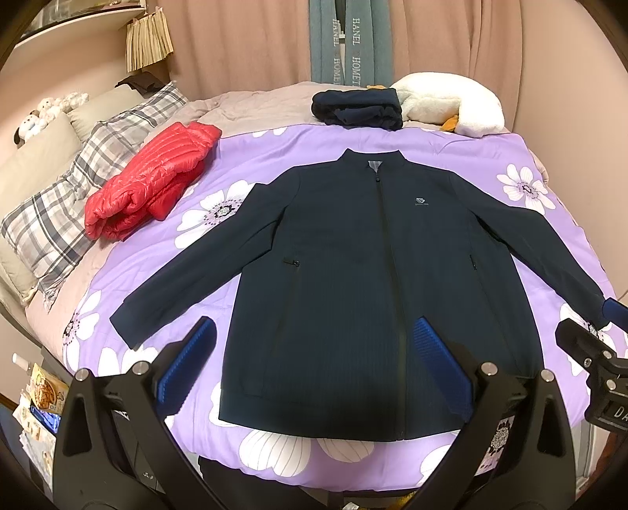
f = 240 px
Q1. Let me know the depth of point (378, 63). A rough figure will do.
A1. 1.01 m

Q2. How far away from the viewer does point (321, 155) sit? A rough figure will do.
A2. 0.70 m

Q3. distance camera point (154, 88)
A rough figure will do.
A3. 0.90 m

Q4. Say how far point (411, 173) is from point (321, 155). A rough figure will do.
A4. 0.28 m

